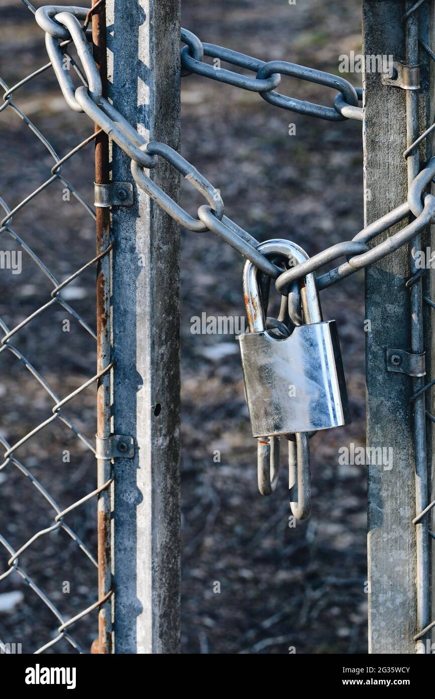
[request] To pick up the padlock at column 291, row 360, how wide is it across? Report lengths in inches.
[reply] approx. 1.9in
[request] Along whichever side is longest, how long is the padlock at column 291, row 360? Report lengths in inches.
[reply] approx. 3.7in
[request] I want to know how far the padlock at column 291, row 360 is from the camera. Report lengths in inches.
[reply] approx. 24.7in
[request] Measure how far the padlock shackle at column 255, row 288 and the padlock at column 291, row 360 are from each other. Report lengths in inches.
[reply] approx. 1.6in
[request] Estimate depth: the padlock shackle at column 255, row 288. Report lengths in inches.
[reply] approx. 25.0in
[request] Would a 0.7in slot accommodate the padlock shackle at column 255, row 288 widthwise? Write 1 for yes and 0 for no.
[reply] 0
